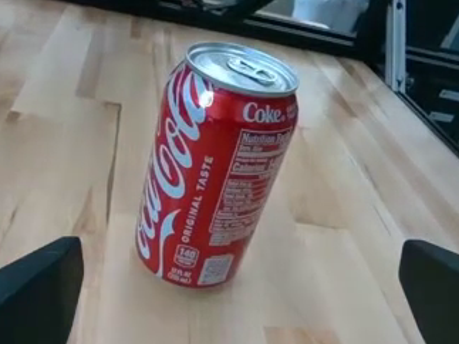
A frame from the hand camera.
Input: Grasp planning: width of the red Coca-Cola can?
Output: 2.4 inches
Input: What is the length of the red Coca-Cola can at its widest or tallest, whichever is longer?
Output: 5.2 inches
